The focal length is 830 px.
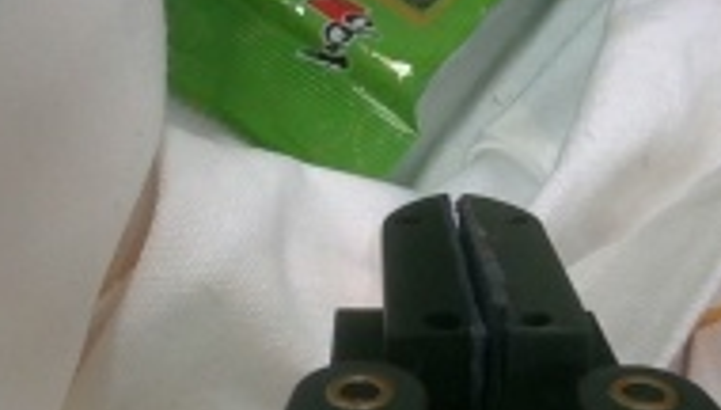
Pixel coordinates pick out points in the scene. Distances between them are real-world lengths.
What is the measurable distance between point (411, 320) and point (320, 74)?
103mm

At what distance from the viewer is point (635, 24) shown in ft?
0.57

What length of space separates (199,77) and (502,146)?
0.230 feet

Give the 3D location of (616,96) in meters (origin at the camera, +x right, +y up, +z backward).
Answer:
(0.050, 0.021, -0.162)

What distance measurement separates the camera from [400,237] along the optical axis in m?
0.11

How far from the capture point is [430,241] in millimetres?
104

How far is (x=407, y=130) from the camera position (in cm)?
17.5

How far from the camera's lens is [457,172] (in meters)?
0.19

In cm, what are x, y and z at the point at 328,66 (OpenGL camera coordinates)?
(-0.7, 2.9, -18.0)

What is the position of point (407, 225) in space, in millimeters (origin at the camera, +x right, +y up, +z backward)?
(7, -3, -111)

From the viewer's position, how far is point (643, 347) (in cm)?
11.4

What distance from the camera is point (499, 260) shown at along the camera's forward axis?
99 mm

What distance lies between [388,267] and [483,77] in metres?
0.12

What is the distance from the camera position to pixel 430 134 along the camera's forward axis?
0.19 m

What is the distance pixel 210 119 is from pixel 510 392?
0.410 feet

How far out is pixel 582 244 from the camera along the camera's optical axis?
154 millimetres
